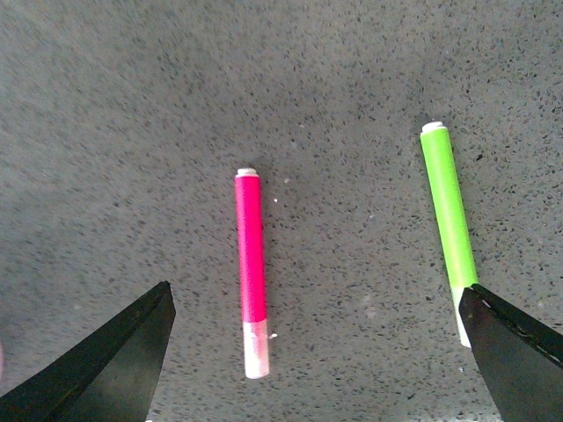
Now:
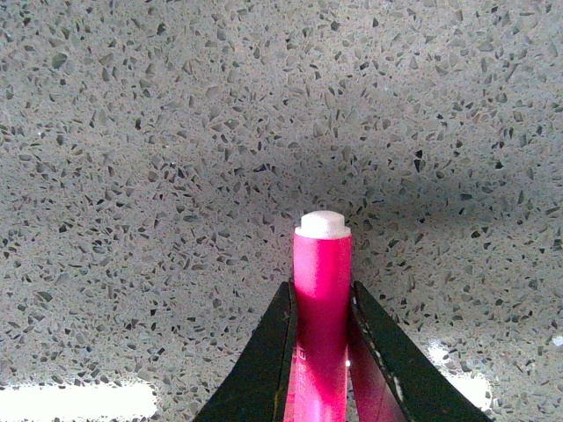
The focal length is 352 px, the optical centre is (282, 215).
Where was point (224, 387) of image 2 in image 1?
on the gripper
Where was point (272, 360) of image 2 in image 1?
on the gripper
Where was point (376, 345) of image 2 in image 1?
on the gripper
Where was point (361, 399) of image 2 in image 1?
on the gripper
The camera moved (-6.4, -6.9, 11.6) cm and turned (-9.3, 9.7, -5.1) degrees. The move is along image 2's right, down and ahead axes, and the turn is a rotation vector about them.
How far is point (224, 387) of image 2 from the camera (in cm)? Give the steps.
Same point in image 1: it moves with the camera, so can't triangulate
Estimated depth: about 6.2 cm
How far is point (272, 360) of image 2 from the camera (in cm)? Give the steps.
Same point in image 1: it moves with the camera, so can't triangulate
Estimated depth: about 6.8 cm
